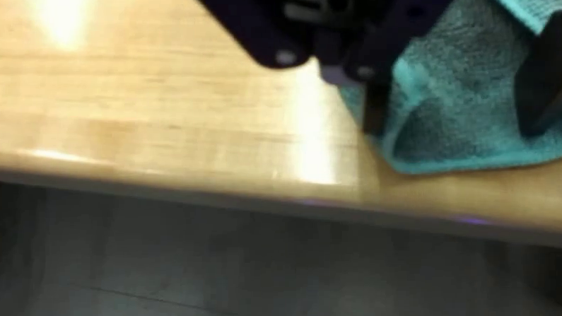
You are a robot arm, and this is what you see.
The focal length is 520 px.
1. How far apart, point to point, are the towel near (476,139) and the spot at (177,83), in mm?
Around 114 mm.
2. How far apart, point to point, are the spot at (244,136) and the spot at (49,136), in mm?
Around 79 mm.
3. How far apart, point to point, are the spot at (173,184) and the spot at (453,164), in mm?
Around 100 mm.
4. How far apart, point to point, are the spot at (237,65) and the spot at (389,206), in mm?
Around 79 mm.
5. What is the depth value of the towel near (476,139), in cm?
15.6 cm or so.
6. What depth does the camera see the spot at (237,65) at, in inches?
Roughly 7.9 in.
